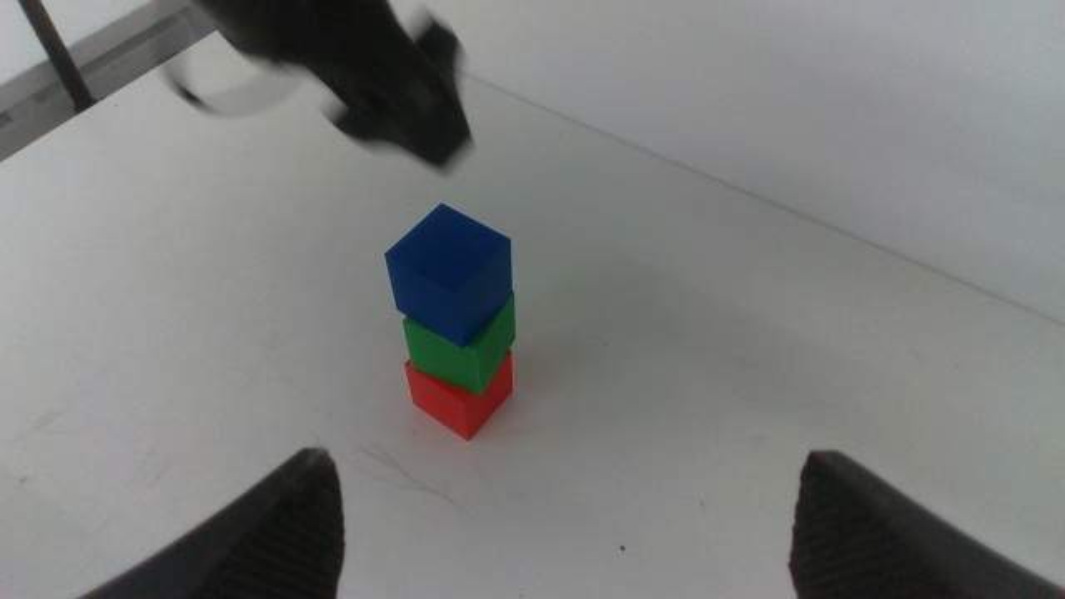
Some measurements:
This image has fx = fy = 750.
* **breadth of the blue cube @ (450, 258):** 6.7 cm
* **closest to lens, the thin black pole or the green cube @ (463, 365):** the green cube
